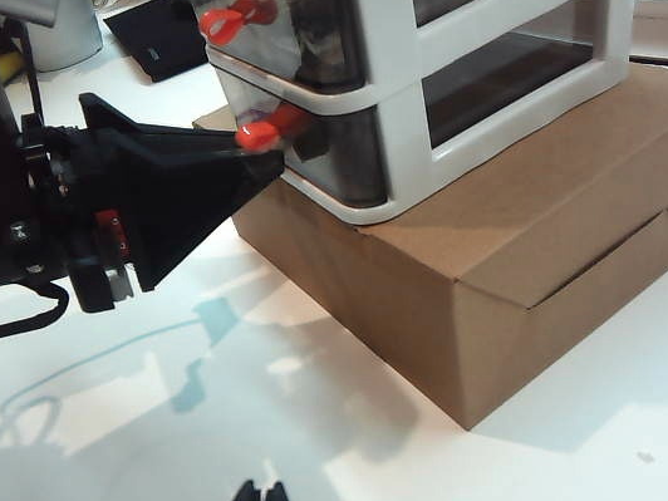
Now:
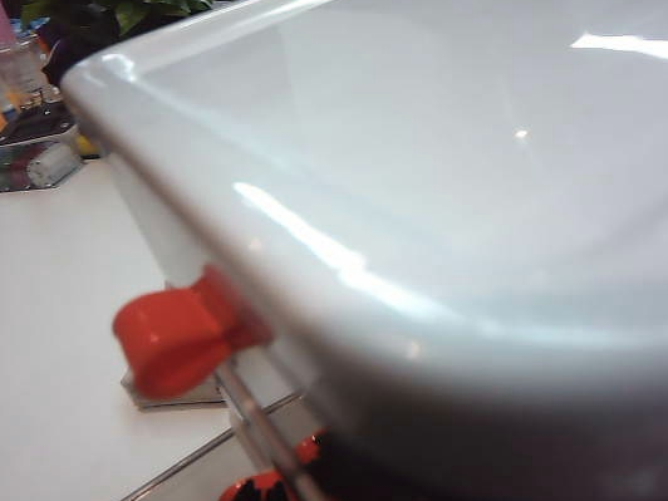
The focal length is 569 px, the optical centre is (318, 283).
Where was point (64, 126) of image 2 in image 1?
out of view
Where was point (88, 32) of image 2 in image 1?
out of view
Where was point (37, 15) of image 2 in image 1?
out of view
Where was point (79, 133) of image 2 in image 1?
out of view
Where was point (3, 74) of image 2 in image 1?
out of view
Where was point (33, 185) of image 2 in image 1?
out of view
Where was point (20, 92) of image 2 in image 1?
out of view
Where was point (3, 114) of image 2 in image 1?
out of view
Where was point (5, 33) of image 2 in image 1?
out of view
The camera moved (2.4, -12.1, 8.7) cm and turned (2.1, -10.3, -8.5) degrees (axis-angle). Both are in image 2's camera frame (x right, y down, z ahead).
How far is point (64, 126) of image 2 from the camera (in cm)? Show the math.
Match in image 1: out of view, so can't triangulate
Estimated depth ≈ 92.0 cm
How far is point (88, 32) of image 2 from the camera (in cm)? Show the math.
Match in image 1: out of view, so can't triangulate
Estimated depth ≈ 78.3 cm
